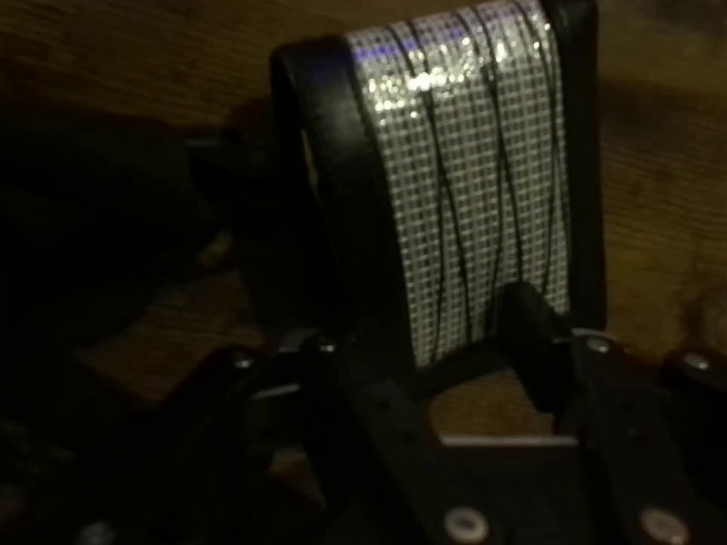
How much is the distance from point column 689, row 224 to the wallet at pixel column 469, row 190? 10.2 centimeters.
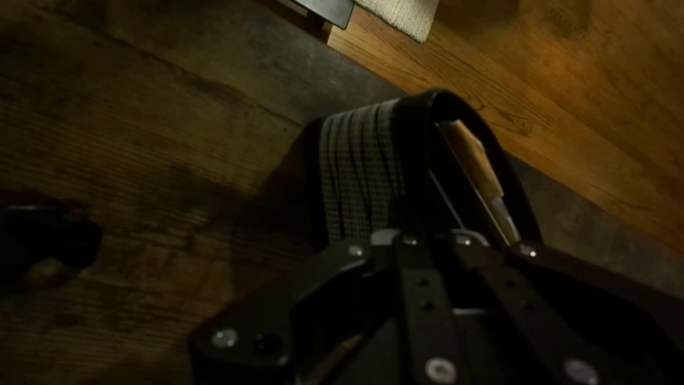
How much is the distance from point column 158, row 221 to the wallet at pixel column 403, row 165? 12.2 centimeters.
